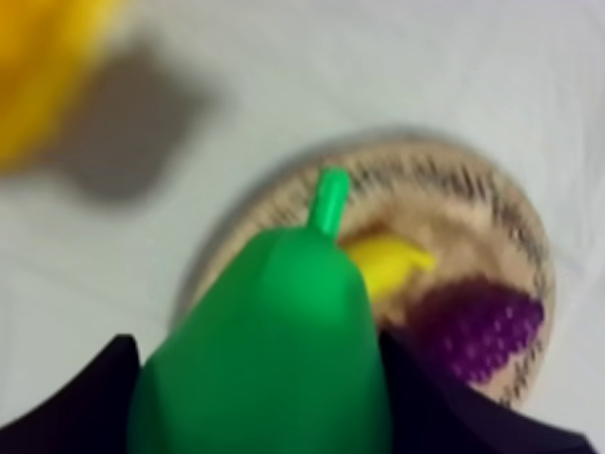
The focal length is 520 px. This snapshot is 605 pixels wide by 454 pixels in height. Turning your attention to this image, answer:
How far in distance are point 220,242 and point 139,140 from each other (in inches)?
3.25

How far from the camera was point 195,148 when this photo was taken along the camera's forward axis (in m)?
0.307

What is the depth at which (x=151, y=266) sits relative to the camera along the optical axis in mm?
315

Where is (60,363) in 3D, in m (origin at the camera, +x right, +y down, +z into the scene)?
(-0.160, 0.091, 0.307)

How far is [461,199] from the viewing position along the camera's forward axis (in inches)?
14.29

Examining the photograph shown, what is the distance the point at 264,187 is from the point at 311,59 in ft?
0.289

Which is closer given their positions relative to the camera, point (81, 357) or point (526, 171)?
point (81, 357)

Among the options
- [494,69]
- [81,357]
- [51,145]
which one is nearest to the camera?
[51,145]

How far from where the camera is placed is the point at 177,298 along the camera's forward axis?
324 millimetres

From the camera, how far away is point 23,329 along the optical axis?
29.4cm

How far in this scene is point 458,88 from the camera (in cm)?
35.3

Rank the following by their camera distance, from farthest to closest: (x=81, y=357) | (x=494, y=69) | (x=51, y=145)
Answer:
(x=494, y=69)
(x=81, y=357)
(x=51, y=145)

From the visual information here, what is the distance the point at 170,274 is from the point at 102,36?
0.509ft

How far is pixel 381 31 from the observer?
1.068 feet

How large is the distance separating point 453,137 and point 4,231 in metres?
0.312

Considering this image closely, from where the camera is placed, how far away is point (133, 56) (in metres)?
0.283

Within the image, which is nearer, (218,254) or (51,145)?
(51,145)

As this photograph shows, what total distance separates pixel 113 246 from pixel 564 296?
397mm

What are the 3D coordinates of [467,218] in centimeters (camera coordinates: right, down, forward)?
(12.4, -0.7, 37.0)

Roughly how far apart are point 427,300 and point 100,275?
23.7cm

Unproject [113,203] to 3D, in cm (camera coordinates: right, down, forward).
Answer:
(-11.5, -1.5, 29.8)

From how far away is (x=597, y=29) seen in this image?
1.260 ft

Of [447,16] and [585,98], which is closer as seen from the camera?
[447,16]
